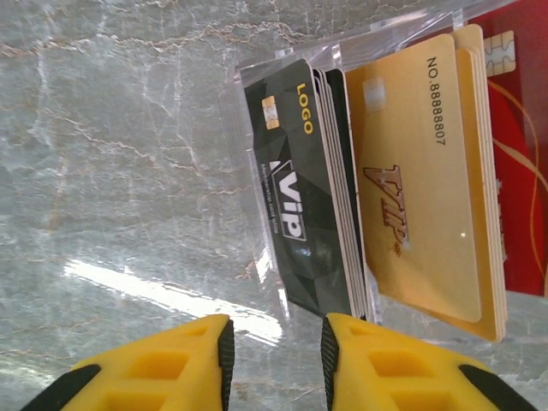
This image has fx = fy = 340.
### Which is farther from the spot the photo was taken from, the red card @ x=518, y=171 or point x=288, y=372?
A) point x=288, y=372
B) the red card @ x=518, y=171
A)

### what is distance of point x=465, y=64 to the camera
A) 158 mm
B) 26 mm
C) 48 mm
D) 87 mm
D)

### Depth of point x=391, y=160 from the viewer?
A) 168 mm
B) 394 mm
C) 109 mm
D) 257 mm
C)

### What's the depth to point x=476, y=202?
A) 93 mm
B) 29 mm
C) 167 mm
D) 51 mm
A)

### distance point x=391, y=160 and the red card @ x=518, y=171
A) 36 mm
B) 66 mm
A)

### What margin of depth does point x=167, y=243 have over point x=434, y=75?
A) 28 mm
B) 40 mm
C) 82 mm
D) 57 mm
C)

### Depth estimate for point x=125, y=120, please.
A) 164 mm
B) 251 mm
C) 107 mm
A)

